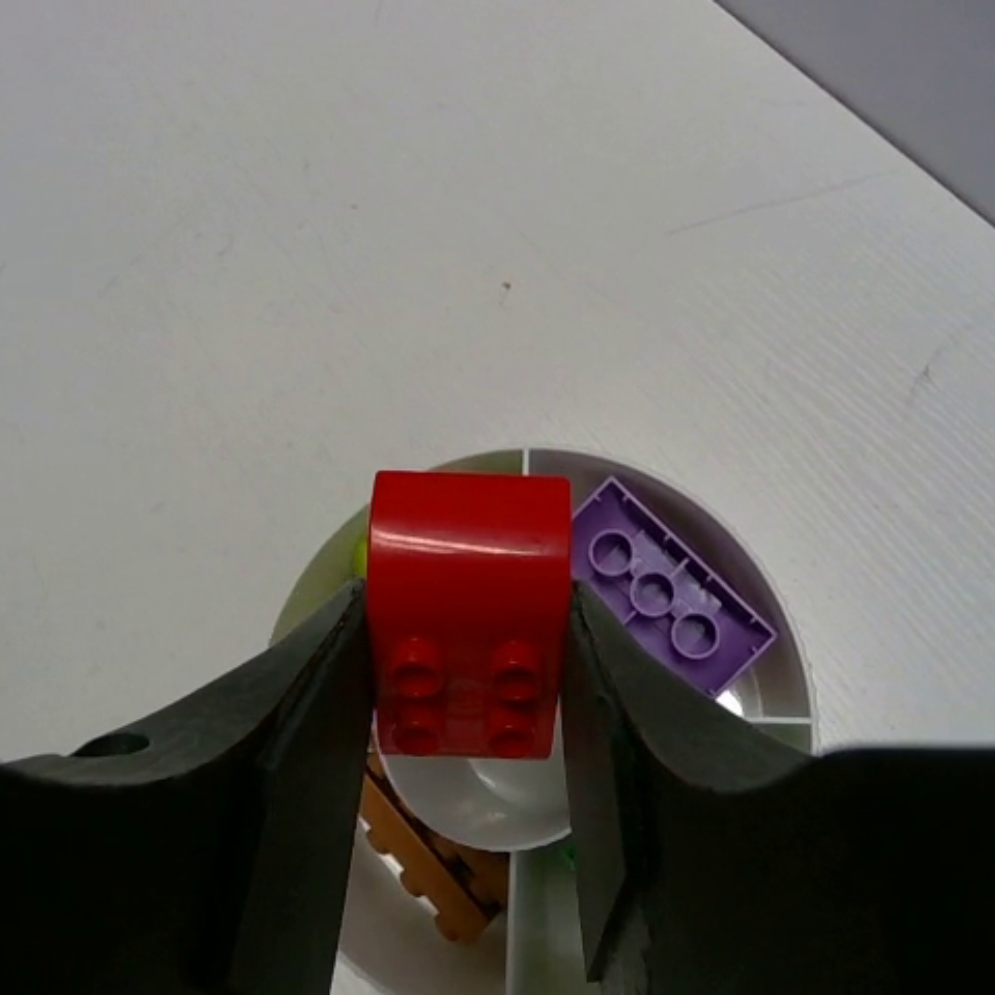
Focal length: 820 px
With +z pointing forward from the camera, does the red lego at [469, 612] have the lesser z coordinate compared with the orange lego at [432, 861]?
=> yes
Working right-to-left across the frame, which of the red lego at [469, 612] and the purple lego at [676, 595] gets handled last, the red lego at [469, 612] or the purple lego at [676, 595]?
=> the red lego
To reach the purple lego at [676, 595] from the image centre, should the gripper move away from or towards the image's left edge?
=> away from
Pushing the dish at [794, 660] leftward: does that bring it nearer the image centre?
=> yes
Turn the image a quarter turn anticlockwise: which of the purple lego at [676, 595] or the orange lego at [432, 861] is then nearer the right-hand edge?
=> the orange lego
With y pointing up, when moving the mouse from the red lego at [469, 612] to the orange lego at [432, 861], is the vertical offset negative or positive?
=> negative
